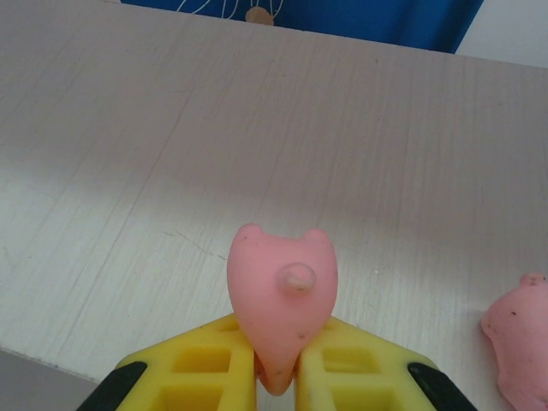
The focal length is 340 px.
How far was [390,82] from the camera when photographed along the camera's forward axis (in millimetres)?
176

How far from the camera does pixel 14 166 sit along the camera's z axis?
159 mm

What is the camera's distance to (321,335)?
0.074 metres

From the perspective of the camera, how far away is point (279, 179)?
152 mm

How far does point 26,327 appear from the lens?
12.6cm

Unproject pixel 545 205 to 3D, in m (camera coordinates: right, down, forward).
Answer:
(0.116, 0.000, 0.141)

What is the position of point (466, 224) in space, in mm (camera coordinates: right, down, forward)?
(81, 8, 139)

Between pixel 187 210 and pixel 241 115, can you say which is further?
pixel 241 115

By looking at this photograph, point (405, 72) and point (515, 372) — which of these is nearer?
point (515, 372)

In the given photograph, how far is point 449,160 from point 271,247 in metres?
0.118

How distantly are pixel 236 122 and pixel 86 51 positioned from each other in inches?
4.18

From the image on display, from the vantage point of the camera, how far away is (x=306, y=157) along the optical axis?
156 mm

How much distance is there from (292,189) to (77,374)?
0.352 ft

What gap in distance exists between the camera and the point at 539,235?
13.6cm

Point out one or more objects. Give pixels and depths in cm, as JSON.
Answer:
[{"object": "shelf", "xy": [129, 128], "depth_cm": 16.7}]

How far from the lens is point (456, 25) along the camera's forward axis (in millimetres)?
343

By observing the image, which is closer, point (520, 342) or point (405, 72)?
point (520, 342)

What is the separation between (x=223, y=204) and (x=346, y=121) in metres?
0.073
